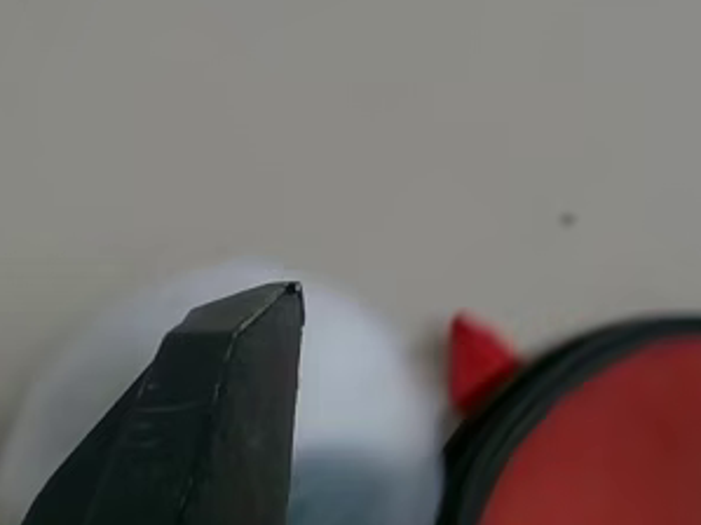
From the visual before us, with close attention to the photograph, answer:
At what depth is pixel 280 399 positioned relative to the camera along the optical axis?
0.301 feet

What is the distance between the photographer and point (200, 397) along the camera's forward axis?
0.244 ft

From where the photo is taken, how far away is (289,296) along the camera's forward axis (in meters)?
0.10

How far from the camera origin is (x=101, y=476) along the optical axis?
0.07 metres

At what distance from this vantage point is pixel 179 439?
70mm

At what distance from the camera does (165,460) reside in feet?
0.23

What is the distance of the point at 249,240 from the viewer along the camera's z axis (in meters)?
0.23
